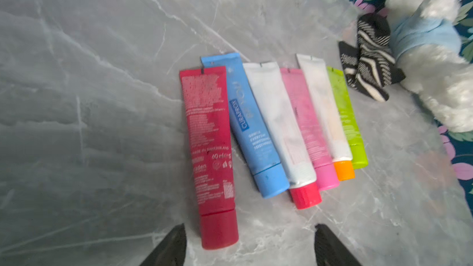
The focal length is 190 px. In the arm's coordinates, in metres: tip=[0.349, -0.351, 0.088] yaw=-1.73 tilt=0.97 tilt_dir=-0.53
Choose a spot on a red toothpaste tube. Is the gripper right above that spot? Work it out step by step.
Red toothpaste tube: pixel (209, 142)
Going straight down, the gripper lands at: (221, 227)
Error right in the image ~ -0.013 m
Error up in the image ~ 0.059 m
Image right, in the arm's axes = (cos(yaw), sin(yaw)) = (cos(-1.73), sin(-1.73)) = (-0.159, -0.987)
Image up, in the arm's axes = (-sin(yaw), cos(yaw)) = (0.987, -0.159)
Move = error right * image right + error up * image up = -0.013 * (-0.159, -0.987) + 0.059 * (0.987, -0.159) = (0.060, 0.003) m
Target = tip + move = (0.349, -0.351) + (0.060, 0.003) = (0.409, -0.348) m
Distance to move = sqrt(0.060**2 + 0.003**2) = 0.060 m
Lined up (within 0.02 m)? 0.060 >= 0.02, so no
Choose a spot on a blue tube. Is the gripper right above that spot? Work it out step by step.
Blue tube: pixel (252, 130)
Going straight down, the gripper lands at: (221, 227)
Error right in the image ~ 0.025 m
Error up in the image ~ 0.076 m
Image right, in the arm's axes = (cos(yaw), sin(yaw)) = (cos(-1.73), sin(-1.73)) = (-0.159, -0.987)
Image up, in the arm's axes = (-sin(yaw), cos(yaw)) = (0.987, -0.159)
Move = error right * image right + error up * image up = 0.025 * (-0.159, -0.987) + 0.076 * (0.987, -0.159) = (0.071, -0.037) m
Target = tip + move = (0.349, -0.351) + (0.071, -0.037) = (0.420, -0.388) m
Distance to move = sqrt(0.071**2 + (-0.037)**2) = 0.080 m
Lined up (within 0.02 m)? 0.080 >= 0.02, so no
